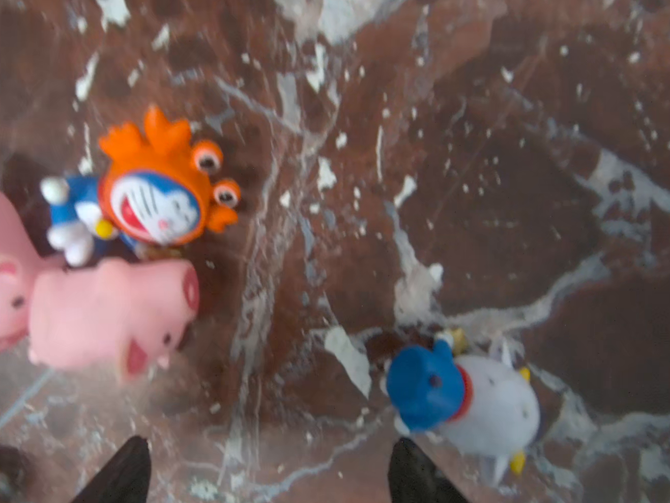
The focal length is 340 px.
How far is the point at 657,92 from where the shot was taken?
14.6cm

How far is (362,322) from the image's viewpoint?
126mm

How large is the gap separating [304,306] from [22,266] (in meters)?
0.09

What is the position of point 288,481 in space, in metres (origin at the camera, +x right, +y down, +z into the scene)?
(-0.018, 0.080, 0.125)

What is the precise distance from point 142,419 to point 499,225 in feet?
0.47

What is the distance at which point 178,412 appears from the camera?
0.11m

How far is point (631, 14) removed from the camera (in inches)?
5.53

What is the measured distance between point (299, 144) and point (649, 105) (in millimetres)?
124

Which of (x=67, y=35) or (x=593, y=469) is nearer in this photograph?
(x=67, y=35)

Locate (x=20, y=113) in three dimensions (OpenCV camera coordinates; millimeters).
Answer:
(-98, -41, 90)

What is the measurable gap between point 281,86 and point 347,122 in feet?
0.08

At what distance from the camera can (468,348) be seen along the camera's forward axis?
0.453 feet

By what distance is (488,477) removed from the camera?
0.381 feet

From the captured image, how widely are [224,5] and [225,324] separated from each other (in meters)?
0.10

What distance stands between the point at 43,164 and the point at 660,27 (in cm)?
21.1

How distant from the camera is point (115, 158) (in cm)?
7.8

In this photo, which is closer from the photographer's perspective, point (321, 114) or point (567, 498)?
point (321, 114)

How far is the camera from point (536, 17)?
13.2 cm

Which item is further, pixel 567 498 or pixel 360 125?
pixel 567 498

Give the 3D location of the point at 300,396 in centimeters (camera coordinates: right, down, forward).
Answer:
(-1.3, 4.9, 12.3)

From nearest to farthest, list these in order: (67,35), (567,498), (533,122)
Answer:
(67,35), (533,122), (567,498)

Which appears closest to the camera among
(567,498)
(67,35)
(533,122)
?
(67,35)

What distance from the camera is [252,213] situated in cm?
11.2
